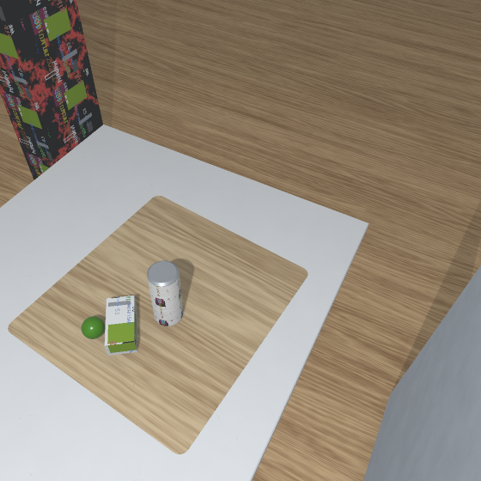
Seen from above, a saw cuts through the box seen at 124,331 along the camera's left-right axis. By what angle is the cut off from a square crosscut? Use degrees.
12
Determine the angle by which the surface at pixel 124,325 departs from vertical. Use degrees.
90
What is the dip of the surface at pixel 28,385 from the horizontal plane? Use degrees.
0
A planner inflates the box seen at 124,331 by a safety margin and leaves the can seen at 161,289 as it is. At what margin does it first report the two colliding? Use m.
0.032
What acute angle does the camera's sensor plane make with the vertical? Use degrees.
49
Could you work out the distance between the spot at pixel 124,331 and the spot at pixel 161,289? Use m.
0.114
